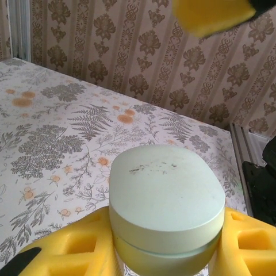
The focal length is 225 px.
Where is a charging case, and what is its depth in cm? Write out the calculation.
Location: (168, 201)
Edges: (109, 210), (224, 210)
Size in pixels = 224 - 109 = 115 px
Physical size ~ 3.4 cm
Depth = focal length * physical size / size in pixels = 225 * 3.4 / 115 = 6.7 cm
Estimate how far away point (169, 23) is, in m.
0.628
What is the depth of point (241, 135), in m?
0.705
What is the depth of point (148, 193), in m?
0.068
